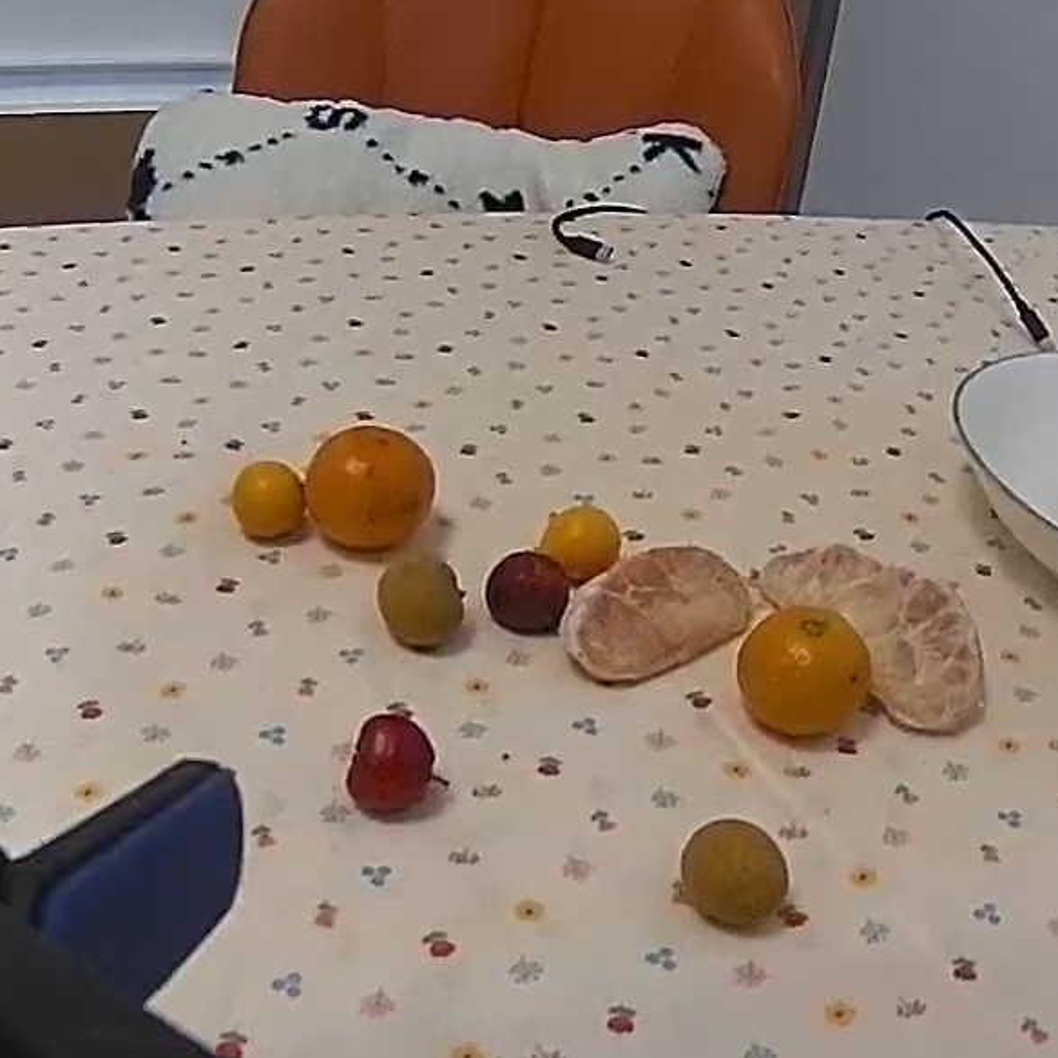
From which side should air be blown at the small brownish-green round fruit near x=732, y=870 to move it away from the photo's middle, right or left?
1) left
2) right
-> 1) left
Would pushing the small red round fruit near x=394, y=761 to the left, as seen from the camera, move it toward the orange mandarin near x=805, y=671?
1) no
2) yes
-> 1) no
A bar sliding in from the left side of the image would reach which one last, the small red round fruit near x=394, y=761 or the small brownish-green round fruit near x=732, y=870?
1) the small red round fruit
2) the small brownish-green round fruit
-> 2) the small brownish-green round fruit
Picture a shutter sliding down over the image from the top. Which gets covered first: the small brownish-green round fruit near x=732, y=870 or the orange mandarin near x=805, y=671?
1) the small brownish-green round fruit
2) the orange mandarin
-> 2) the orange mandarin
